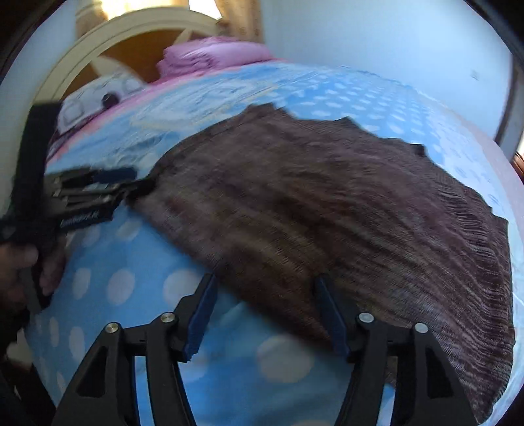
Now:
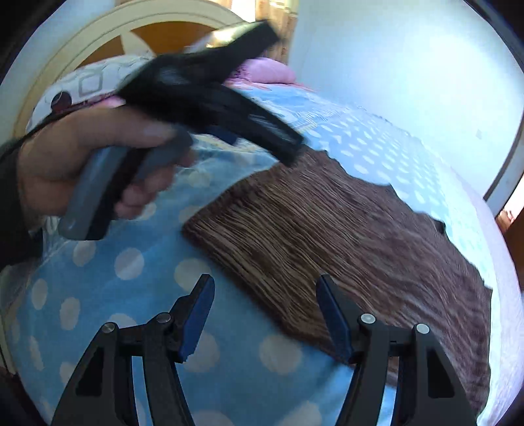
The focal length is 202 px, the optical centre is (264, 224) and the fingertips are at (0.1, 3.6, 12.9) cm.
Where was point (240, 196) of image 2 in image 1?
[167, 166]
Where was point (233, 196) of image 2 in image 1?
[161, 167]
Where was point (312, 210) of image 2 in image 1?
[236, 155]
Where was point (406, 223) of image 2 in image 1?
[364, 149]
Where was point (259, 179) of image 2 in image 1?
[184, 145]
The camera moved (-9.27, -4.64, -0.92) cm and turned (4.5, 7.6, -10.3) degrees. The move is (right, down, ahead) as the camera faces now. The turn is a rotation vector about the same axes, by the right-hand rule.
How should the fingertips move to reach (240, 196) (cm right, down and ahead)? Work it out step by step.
Match in image 1: (167, 166)
Lens distortion: too large to triangulate
Depth ~ 18.7 cm
Right of the camera = (x - centre x) * depth / focal length = (240 - 264) * 18.7 / 202 = -2.2 cm
Down from the camera = (y - centre y) * depth / focal length = (196 - 224) * 18.7 / 202 = -2.6 cm
Offset = (right, down, depth) - fingertips = (-2.2, -2.6, 18.7) - (0.1, 3.6, 12.9) = (-2.3, -6.2, 5.8) cm
Between the fingers? no
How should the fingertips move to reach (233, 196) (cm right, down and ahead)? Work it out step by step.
Match in image 1: (161, 167)
Lens distortion: too large to triangulate
Depth ~ 18.6 cm
Right of the camera = (x - centre x) * depth / focal length = (233 - 264) * 18.6 / 202 = -2.9 cm
Down from the camera = (y - centre y) * depth / focal length = (196 - 224) * 18.6 / 202 = -2.6 cm
Offset = (right, down, depth) - fingertips = (-2.9, -2.6, 18.6) - (0.1, 3.6, 12.9) = (-3.0, -6.2, 5.7) cm
Between the fingers? no
